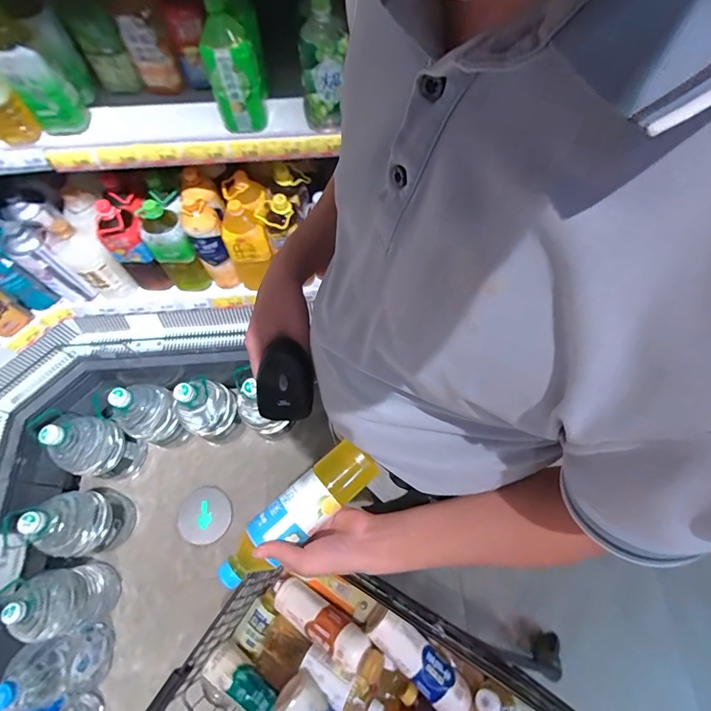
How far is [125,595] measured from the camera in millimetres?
1269

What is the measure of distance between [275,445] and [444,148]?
1.485m

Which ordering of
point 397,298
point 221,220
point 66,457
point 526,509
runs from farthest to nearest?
point 66,457, point 221,220, point 526,509, point 397,298

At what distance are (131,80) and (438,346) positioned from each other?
1111mm

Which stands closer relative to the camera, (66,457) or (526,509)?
(526,509)

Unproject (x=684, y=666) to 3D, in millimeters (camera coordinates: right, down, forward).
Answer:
(982, 928, 1180)

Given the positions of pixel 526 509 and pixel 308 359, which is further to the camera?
pixel 308 359

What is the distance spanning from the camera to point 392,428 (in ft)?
1.185

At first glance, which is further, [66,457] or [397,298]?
[66,457]

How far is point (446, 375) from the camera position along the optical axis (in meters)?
0.230

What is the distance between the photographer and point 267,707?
2.053 ft

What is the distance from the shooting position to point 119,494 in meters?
1.368

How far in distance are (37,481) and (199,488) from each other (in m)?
0.476

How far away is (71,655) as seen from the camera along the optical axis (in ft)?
3.634

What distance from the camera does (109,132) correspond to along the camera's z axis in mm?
989

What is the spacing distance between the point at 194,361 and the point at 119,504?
0.541m

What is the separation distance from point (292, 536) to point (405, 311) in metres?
0.328

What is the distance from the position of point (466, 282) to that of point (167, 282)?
1.230m

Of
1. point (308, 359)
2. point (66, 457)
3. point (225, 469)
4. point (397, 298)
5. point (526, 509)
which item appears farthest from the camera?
point (225, 469)

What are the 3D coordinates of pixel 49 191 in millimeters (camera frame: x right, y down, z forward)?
(-957, -512, 1235)

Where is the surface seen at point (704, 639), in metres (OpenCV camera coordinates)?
(1.083, 0.882, 1.228)

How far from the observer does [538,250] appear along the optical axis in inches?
6.38

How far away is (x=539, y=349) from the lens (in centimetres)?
17.7
